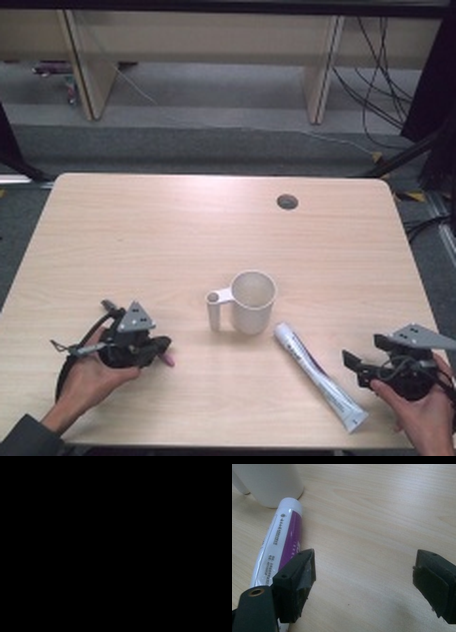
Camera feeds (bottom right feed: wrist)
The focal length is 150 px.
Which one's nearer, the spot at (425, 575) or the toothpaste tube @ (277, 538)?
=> Should be the spot at (425, 575).
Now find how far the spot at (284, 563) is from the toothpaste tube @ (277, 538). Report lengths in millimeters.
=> Best guess: 26 millimeters.
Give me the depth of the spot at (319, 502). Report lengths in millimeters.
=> 212 millimeters from the camera.
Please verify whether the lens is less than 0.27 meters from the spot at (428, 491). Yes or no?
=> Yes.
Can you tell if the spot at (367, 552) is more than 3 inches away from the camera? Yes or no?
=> Yes.
